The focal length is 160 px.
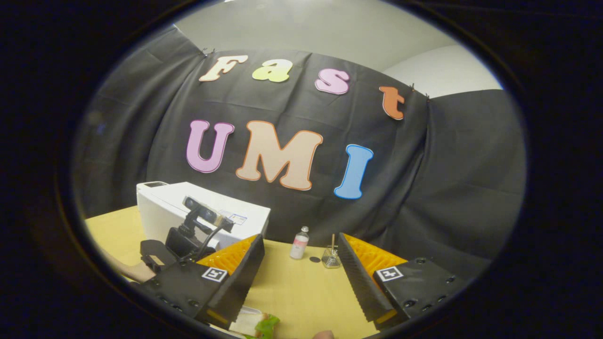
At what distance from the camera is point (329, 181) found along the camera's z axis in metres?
0.739

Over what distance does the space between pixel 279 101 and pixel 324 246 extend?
0.906 m

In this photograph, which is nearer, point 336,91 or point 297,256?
point 297,256

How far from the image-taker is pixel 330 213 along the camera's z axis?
0.755m

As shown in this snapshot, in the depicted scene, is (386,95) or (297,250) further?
(386,95)

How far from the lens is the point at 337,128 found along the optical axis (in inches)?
28.75

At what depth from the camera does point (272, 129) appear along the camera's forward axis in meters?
0.679

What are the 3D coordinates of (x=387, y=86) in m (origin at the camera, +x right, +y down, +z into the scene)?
(0.607, -0.702, 0.772)

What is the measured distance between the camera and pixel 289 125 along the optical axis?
698 mm

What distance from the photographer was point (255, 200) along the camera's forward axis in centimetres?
69.2

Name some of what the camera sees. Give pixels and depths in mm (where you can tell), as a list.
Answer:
- stick (333,242): 632 mm
- microwave oven (163,212)
- little bottle (299,242): 572 mm
- sandwich (256,324)

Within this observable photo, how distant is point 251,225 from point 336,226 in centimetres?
50.7

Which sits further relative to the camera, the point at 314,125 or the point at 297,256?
the point at 314,125

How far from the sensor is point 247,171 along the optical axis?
2.210 feet

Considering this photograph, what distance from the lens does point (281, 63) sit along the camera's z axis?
26.16 inches

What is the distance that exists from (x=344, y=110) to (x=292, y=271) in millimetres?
910

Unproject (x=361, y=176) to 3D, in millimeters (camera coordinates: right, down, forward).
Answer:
(313, 18, 756)

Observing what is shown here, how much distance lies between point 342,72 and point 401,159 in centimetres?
71.9
